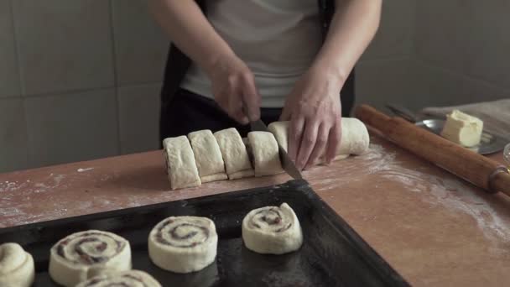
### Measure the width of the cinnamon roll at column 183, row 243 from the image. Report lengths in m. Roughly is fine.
0.1

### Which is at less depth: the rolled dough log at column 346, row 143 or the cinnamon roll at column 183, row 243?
cinnamon roll

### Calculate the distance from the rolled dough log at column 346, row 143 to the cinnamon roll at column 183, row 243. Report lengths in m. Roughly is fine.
0.4

